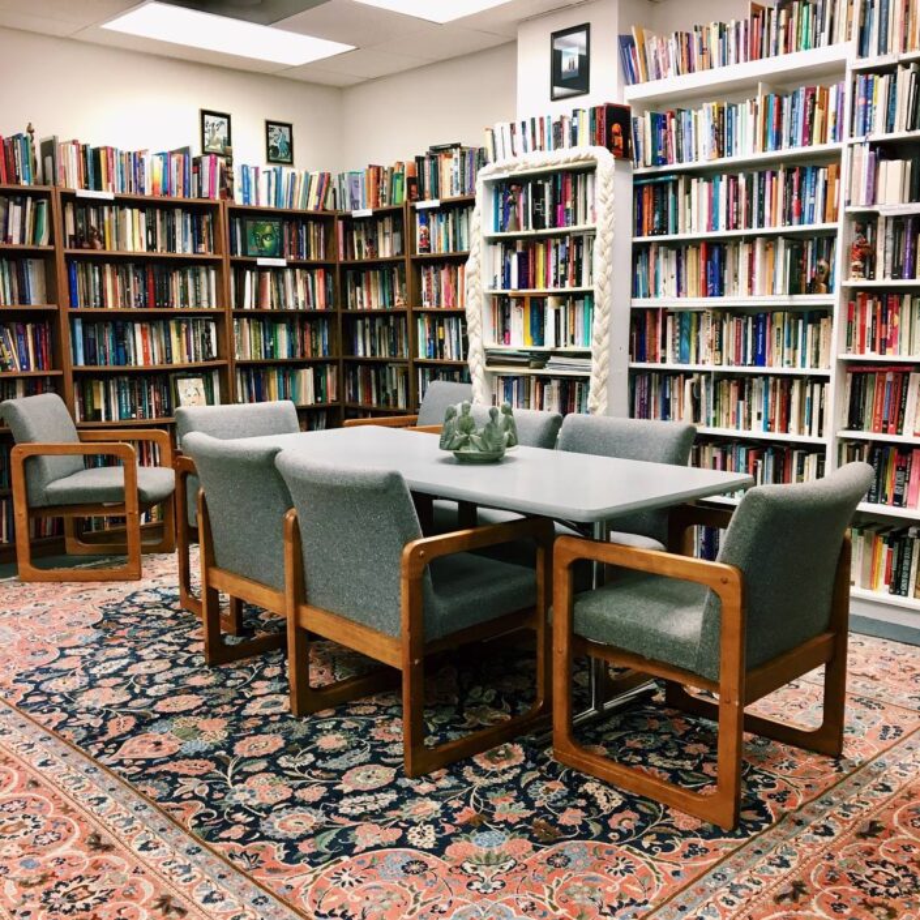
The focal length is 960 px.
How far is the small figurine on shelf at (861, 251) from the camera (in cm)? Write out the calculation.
Opposite edges: (865, 226), (853, 280)
Physical size ≈ 21.9 cm
Apparent size = √((865 − 853)² + (280 − 226)²) = 55 px
Depth = focal length × physical size ÷ apparent size = 960 × 21.9 ÷ 55 = 382.3 cm
